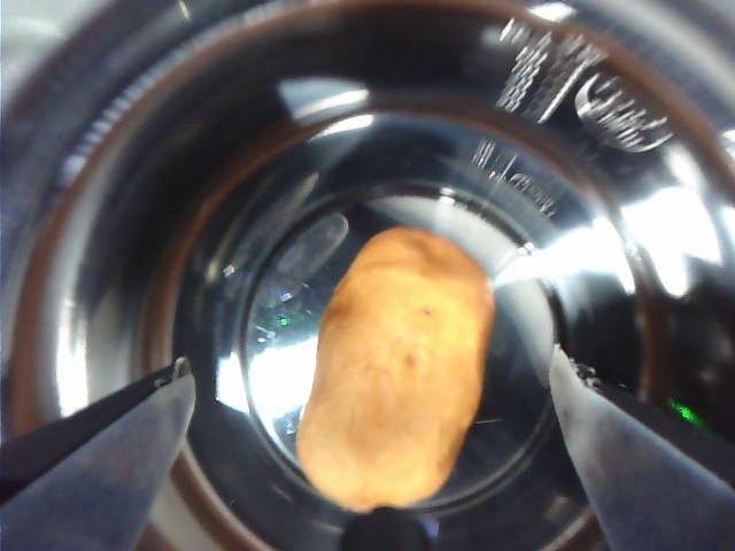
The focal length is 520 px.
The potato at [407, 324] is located 1.0 inches from the end effector's fingertips.
